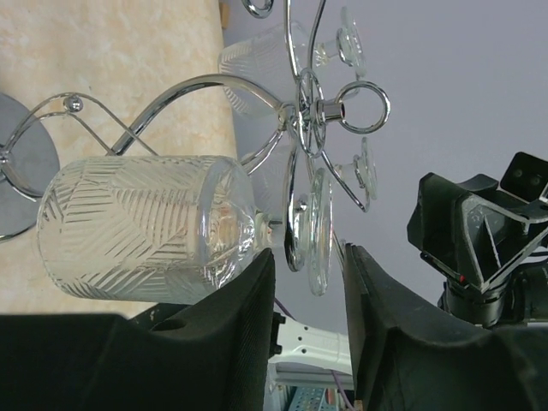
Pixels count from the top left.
### What distance separates the point at (282,354) from the camera, in millimetres? Answer in JSON.
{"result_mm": 557}

### I'm trying to tell which is farther from the camera, the point at (504,154) or the point at (17,145). Answer in JSON.
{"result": "point at (504,154)"}

### Could you estimate how much farther the point at (523,138) is from the camera than the point at (413,228), in millimetres? Answer in JSON.
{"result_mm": 376}

### Please tell me the depth of the point at (158,247) as seen from the camera. [millimetres] Answer in JSON.
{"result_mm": 154}

